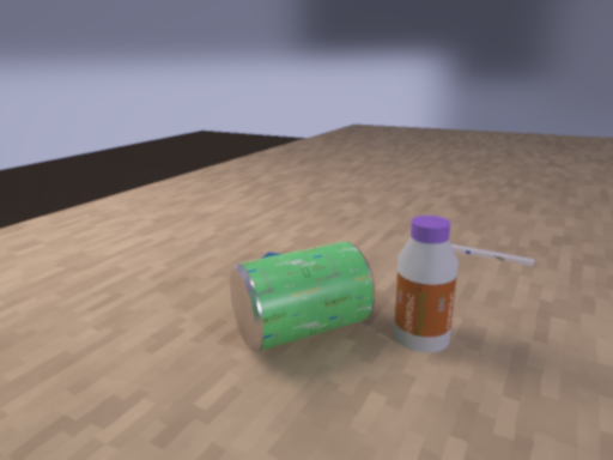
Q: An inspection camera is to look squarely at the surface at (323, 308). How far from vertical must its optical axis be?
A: approx. 85°
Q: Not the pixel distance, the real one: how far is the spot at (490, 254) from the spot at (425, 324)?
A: approx. 0.223 metres
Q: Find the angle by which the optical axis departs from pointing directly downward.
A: approx. 69°
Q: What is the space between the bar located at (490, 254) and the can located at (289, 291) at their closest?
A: approx. 0.184 metres
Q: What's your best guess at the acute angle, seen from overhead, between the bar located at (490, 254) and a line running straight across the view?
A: approx. 32°
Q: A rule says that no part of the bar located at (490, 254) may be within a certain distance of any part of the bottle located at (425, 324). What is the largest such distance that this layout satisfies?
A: approx. 0.176 metres
